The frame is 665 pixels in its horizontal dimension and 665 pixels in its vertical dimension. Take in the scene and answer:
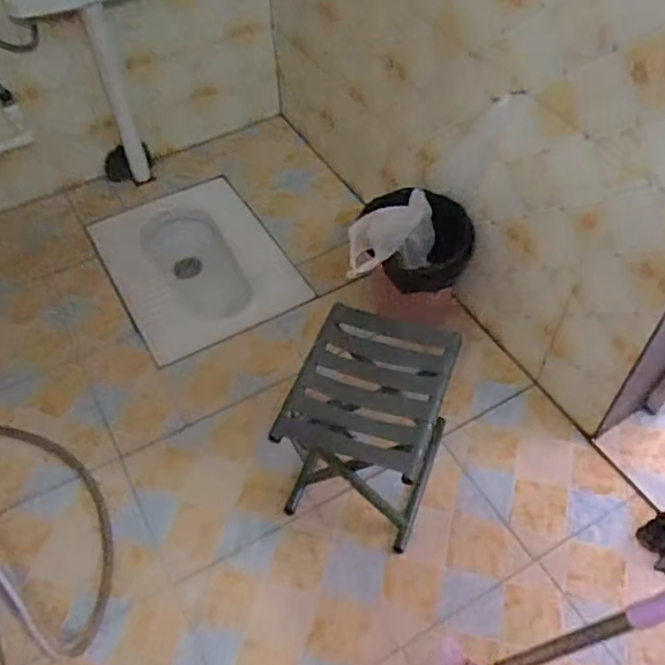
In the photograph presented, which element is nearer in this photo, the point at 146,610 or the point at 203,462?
the point at 146,610

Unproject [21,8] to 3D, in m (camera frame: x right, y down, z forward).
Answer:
(-0.664, -0.691, 1.411)

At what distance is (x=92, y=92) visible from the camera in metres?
1.640

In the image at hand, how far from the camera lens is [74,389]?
1485 mm

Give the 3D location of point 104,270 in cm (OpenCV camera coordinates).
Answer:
(-58.4, -15.8, 169.4)

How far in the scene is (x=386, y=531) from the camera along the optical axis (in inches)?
48.98

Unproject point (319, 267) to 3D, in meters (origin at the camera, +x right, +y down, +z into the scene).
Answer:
(-0.033, -0.163, 1.656)

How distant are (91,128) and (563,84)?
3.895 ft

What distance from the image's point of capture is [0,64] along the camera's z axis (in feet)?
4.857

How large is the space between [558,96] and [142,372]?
1006 millimetres

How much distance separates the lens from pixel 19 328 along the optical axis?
5.091 ft

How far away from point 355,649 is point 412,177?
3.189 ft

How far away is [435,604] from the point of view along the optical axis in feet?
3.778

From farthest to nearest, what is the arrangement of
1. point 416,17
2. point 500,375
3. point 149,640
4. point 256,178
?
point 256,178
point 500,375
point 416,17
point 149,640

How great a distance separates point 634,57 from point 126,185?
4.426 feet

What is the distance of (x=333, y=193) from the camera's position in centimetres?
181.7

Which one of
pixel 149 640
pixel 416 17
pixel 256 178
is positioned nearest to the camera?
pixel 149 640

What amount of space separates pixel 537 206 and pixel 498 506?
1.867 feet

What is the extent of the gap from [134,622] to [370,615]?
0.400m

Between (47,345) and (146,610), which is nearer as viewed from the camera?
(146,610)

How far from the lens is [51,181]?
5.604 ft

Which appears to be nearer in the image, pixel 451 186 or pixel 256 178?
pixel 451 186

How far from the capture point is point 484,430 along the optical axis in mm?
1369
